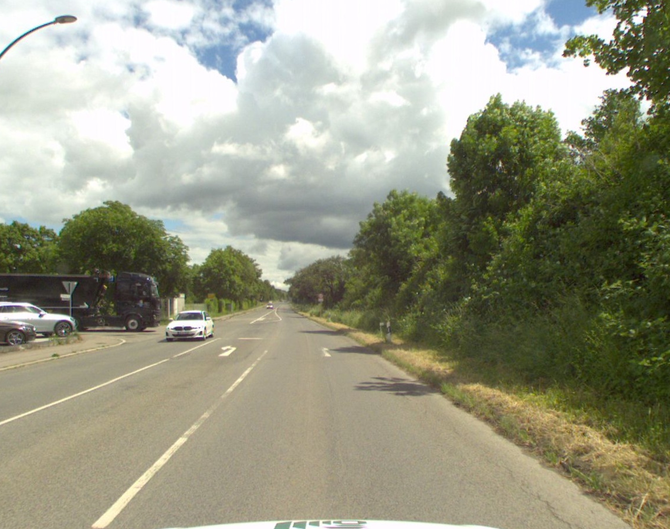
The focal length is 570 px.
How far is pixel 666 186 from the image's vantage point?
1045 cm

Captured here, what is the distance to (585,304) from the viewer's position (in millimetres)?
10739

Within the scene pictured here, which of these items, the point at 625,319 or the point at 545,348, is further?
the point at 545,348

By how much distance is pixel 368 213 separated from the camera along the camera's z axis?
37388mm

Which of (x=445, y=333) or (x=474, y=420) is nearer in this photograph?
(x=474, y=420)

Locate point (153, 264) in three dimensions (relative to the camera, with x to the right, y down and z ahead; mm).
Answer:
(-15026, 85, 46392)

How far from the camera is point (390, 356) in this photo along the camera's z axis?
17.0m

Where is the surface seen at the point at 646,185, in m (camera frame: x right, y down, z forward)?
(5.45, -1.33, 10.37)

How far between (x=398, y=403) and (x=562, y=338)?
3157 millimetres

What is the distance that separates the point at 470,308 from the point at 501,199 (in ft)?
15.4

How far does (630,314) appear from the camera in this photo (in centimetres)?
932

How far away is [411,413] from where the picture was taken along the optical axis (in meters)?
7.92

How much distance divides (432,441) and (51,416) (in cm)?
536

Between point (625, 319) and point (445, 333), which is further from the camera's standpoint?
point (445, 333)

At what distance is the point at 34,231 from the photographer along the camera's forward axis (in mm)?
66947

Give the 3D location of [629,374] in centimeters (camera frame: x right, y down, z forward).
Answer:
(403, 151, 791)

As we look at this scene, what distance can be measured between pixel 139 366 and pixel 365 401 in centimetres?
774

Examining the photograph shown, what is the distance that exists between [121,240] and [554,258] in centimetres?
3979

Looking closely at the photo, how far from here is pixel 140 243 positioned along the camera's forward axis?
45.7 meters

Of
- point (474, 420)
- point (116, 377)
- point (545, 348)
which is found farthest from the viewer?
point (116, 377)

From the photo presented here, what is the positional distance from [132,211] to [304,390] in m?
39.2

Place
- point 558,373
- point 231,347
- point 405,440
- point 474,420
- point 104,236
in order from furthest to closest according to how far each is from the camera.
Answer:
point 104,236, point 231,347, point 558,373, point 474,420, point 405,440

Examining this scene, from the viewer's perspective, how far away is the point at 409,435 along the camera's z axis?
6518mm
